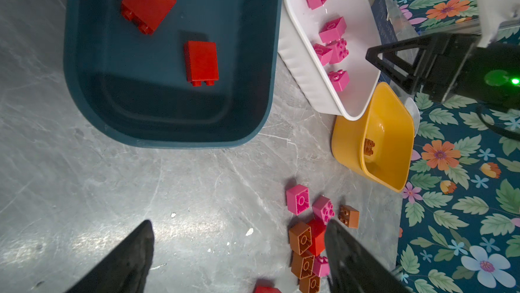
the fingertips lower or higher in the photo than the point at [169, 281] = higher
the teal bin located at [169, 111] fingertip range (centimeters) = 14.7
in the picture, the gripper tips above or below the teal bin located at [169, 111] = below
